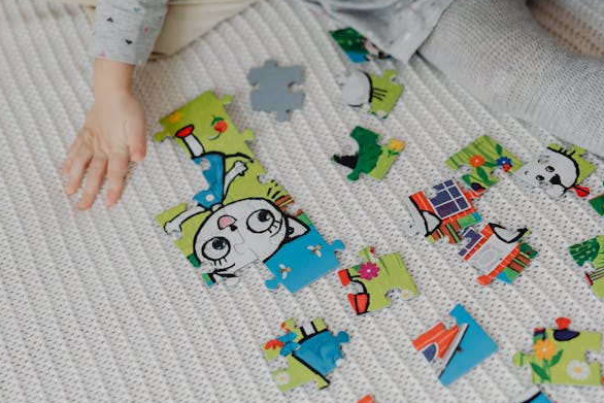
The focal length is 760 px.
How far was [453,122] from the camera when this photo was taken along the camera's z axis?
0.97 metres

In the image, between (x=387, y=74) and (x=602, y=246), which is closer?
(x=602, y=246)

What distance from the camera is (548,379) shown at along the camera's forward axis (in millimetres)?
759

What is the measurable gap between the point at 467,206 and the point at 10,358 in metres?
0.55

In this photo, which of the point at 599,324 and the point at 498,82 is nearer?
the point at 599,324

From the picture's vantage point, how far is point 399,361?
0.80 meters

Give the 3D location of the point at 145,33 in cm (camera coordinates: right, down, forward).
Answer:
(-21, -23, 101)

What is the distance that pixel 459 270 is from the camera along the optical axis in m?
0.85

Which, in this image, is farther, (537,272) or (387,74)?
(387,74)

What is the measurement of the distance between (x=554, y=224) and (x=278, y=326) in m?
0.33

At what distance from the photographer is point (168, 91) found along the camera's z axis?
1056 millimetres

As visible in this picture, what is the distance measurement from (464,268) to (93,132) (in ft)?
1.65

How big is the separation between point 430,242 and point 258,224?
0.20 metres

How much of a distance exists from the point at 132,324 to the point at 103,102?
1.00 feet

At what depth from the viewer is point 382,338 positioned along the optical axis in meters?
0.82

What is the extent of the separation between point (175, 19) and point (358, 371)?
1.87ft

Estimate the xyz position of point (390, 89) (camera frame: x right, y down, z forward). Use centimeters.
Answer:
(12, -15, 101)

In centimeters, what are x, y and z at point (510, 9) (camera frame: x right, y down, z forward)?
(28, -25, 99)

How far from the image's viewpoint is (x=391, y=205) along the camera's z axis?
0.91m

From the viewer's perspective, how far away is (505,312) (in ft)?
2.66

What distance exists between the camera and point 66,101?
1055 mm
